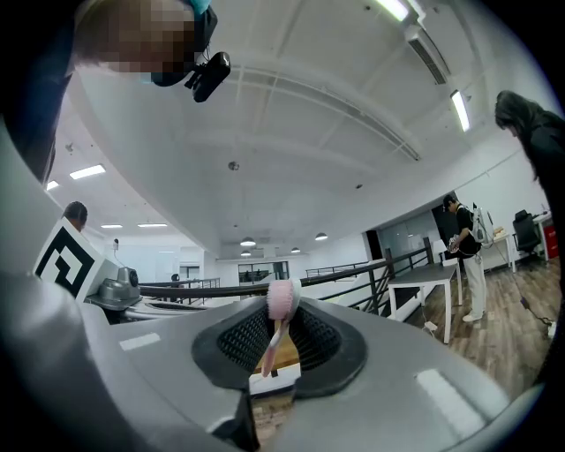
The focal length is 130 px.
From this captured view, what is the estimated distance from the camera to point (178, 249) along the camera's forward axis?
4.478m

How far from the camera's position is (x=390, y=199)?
12.117 ft

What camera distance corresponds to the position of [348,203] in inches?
205.28

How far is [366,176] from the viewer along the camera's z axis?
3621 mm

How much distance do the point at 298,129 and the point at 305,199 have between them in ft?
8.858

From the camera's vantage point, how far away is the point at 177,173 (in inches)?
78.48

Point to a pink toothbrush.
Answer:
(282,302)

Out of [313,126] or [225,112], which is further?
[313,126]

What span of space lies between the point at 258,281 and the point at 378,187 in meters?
7.543

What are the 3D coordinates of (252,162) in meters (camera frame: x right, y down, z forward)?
(-0.719, -1.529, 2.868)

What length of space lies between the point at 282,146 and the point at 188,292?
2899mm

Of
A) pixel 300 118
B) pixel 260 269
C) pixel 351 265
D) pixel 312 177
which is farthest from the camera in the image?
pixel 260 269

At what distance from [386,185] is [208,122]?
5.196 m

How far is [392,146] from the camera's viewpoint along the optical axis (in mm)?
2453

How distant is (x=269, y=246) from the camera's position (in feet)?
23.685

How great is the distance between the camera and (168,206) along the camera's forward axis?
71.44 inches

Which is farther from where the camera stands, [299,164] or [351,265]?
[351,265]

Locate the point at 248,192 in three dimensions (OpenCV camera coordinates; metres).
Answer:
(-1.046, -1.112, 3.889)
